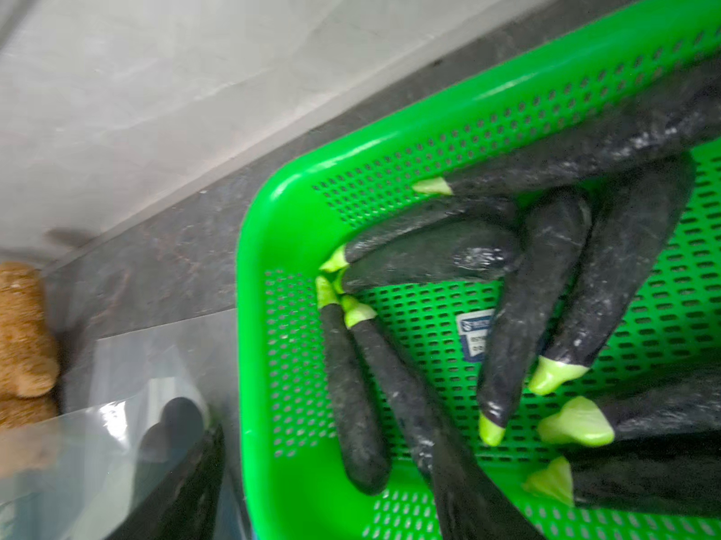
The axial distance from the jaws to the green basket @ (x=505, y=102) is 5.3 inches.
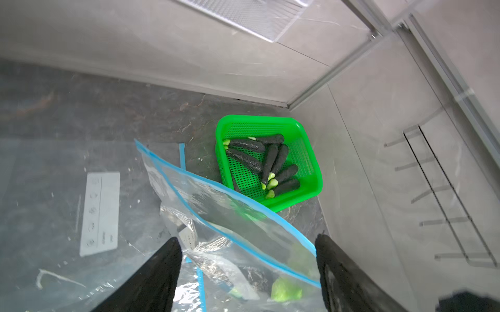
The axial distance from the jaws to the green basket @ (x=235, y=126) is 16.2 inches.
